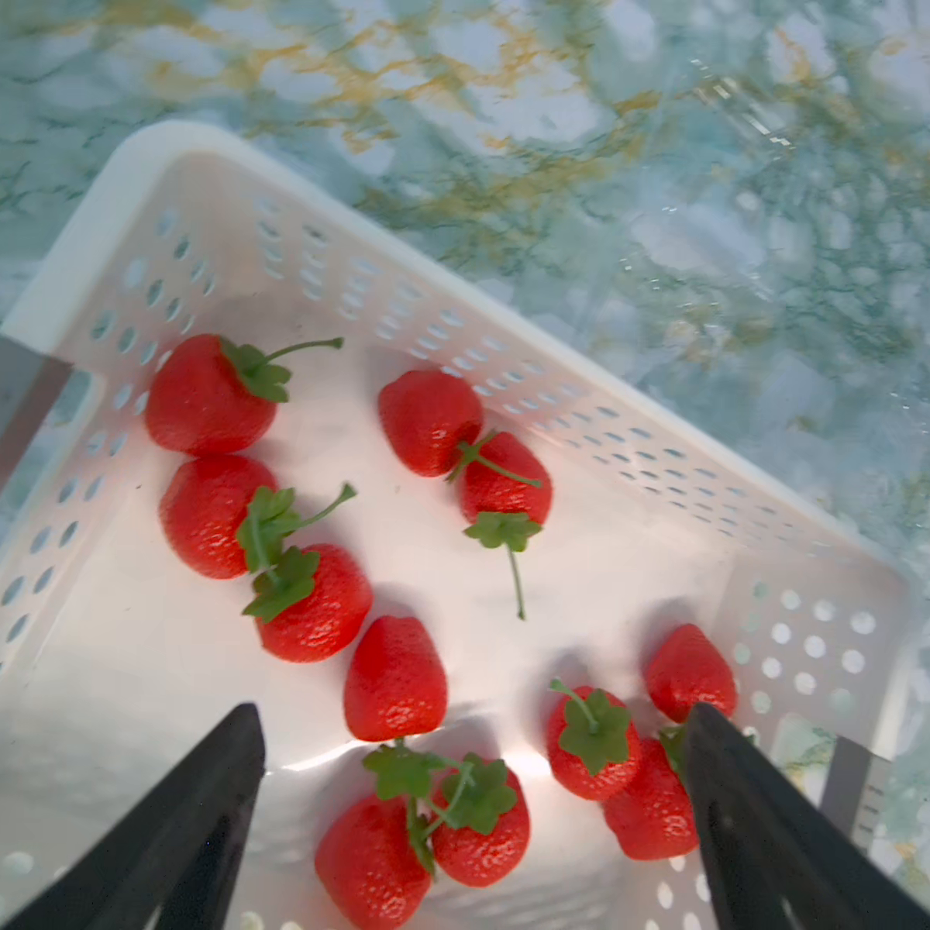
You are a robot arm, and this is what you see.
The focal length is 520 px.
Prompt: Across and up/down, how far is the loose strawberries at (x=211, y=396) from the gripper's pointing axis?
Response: 84 millimeters left, then 21 millimeters up

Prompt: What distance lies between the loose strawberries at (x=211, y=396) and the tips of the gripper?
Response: roughly 131 millimeters

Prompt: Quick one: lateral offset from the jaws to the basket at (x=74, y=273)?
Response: 90 millimeters left

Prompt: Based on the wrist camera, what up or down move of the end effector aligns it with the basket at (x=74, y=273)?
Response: 65 millimeters up

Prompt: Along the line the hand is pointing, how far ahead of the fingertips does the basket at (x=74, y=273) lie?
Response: roughly 61 millimeters

